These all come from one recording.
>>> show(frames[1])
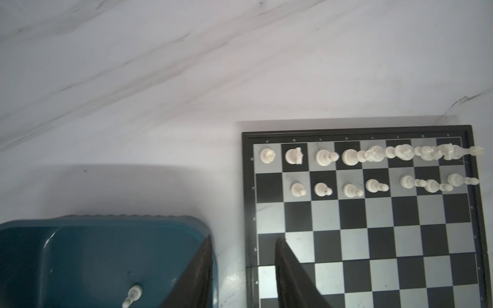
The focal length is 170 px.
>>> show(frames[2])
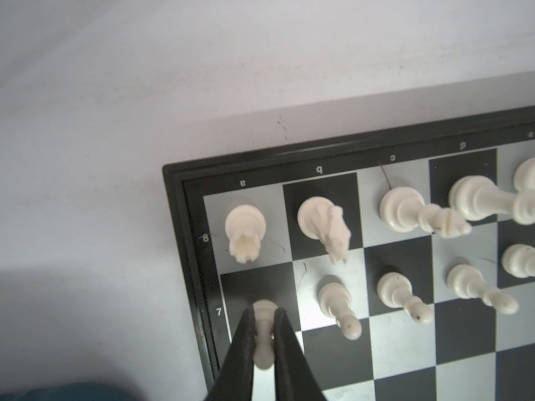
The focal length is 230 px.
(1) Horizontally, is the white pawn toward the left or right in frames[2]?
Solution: right
